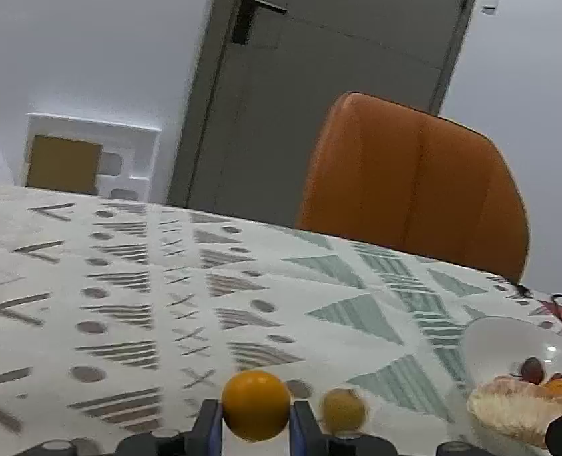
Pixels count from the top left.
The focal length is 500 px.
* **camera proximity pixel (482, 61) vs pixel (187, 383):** pixel (187, 383)
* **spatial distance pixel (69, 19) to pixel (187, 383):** 59 in
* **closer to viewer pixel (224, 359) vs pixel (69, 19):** pixel (224, 359)
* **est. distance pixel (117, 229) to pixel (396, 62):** 58 in
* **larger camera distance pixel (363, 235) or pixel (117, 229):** pixel (363, 235)
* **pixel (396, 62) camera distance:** 65 in
